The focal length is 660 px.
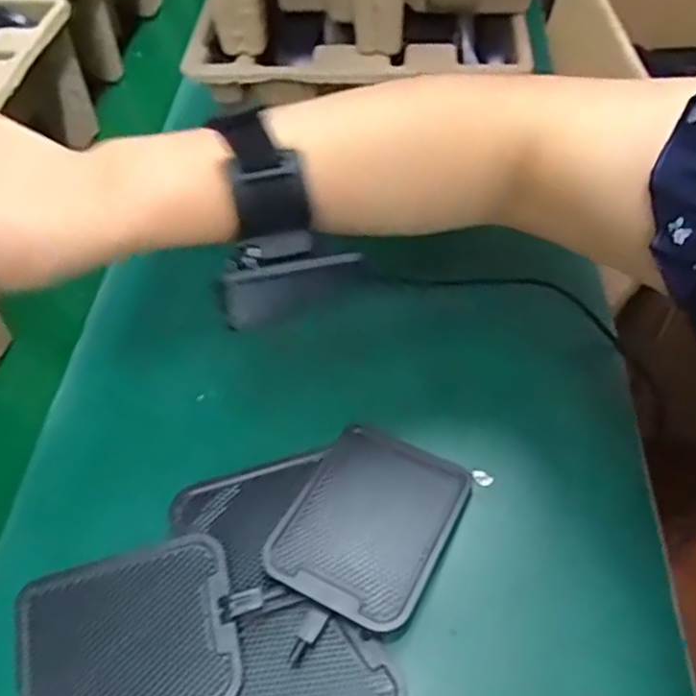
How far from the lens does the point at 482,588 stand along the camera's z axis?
43.6cm

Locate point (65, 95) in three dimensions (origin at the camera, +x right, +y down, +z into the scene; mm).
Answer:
(-226, -203, 546)

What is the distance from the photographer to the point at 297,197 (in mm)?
300

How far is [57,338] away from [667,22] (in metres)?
0.744

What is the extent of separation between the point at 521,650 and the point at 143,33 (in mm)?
694

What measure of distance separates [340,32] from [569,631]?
44.1 centimetres

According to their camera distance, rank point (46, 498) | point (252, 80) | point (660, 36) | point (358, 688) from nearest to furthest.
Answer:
point (358, 688)
point (46, 498)
point (252, 80)
point (660, 36)

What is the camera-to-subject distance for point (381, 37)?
42.2 centimetres

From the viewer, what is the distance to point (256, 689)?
30.8 centimetres

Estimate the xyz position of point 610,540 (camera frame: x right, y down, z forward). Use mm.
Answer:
(173, 126, 423)

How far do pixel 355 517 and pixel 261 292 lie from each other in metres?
0.128

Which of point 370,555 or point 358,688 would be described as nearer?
point 358,688

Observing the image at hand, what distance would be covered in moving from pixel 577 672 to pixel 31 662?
1.028 ft

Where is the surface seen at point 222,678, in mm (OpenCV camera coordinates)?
(-57, 151, 306)

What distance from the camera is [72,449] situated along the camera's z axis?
0.404 metres

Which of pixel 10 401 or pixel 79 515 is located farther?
pixel 10 401

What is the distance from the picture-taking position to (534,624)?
1.399ft

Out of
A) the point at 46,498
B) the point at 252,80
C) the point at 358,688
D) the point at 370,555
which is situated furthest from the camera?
the point at 252,80

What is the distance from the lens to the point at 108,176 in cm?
28.4

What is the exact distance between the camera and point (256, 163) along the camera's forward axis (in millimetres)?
287

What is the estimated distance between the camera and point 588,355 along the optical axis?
408 mm

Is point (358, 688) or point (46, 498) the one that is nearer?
point (358, 688)

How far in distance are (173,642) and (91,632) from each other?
4.1 cm
